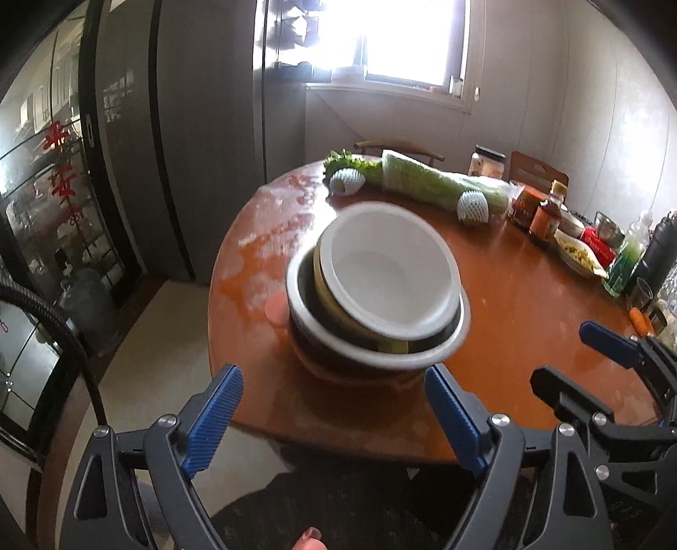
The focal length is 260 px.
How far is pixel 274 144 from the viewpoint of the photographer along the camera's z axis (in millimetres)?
918

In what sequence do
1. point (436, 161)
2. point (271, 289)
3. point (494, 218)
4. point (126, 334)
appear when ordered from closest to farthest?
point (271, 289) → point (494, 218) → point (126, 334) → point (436, 161)

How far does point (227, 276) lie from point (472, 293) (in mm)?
308

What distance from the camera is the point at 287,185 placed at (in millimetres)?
509

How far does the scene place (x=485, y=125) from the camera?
1058 mm

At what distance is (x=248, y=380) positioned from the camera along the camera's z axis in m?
0.200

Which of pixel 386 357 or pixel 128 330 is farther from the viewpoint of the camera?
pixel 128 330

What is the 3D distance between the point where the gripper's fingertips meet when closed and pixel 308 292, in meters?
0.062

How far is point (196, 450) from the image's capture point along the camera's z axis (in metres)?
0.063

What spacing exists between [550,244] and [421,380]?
0.497m

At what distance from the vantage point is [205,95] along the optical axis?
63.3 centimetres

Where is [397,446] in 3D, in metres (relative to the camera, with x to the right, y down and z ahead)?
(0.046, 0.114, 0.168)

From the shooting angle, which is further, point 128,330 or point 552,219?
point 128,330

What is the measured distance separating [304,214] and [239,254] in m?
0.142

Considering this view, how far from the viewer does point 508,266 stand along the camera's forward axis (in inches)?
14.19

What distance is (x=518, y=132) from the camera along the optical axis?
101.6 centimetres

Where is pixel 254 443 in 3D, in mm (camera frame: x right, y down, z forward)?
(-278, 505, 754)

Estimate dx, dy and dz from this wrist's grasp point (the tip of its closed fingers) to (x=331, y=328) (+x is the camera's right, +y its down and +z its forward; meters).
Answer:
(-0.003, -0.014, 0.029)

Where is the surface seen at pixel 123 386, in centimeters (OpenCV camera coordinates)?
(-96.5, 41.3, 83.0)

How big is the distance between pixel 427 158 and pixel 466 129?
31.0cm

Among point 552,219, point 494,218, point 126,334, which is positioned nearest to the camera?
point 552,219

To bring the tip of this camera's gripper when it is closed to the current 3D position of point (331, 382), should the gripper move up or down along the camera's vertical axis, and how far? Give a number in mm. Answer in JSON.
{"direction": "down", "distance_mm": 37}

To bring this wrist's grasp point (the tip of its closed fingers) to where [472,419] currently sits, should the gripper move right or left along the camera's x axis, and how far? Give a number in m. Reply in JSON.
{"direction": "right", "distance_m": 0.046}

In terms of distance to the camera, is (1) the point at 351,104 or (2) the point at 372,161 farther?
(1) the point at 351,104

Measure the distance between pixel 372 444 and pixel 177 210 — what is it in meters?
1.235

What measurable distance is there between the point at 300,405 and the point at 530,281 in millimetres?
391

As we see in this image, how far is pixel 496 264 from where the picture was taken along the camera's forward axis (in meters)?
0.359
